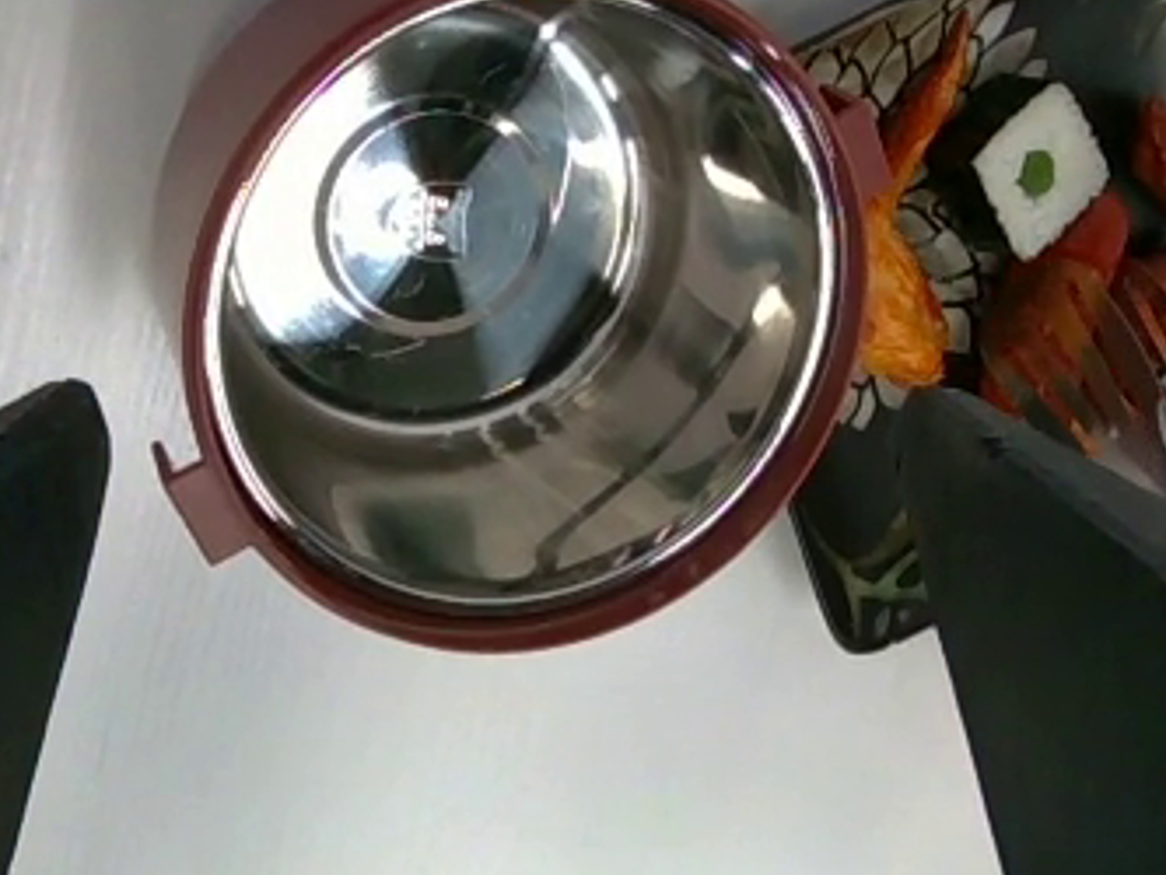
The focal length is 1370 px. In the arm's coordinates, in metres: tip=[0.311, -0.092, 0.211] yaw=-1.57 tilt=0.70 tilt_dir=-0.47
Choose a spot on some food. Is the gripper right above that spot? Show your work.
Food: pixel (1038, 166)
Where the gripper would land: (220, 131)
Offset right in the picture ≈ 0.220 m
Offset up in the picture ≈ -0.015 m
Picture right, in the arm's axes = (cos(yaw), sin(yaw)) = (cos(-1.57), sin(-1.57)) = (0.001, -1.000)
Picture up, in the arm's axes = (-sin(yaw), cos(yaw)) = (1.000, 0.001)
Move = offset right × picture right + offset up × picture up = 0.220 × (0.001, -1.000) + (-0.015) × (1.000, 0.001) = (-0.015, -0.220) m
New position = tip + move = (0.311, -0.092) + (-0.015, -0.220) = (0.296, -0.312) m
Distance to move = √((-0.015)² + (-0.220)²) = 0.221 m
Lined up (within 0.02 m)? 0.221 ≥ 0.02, so no
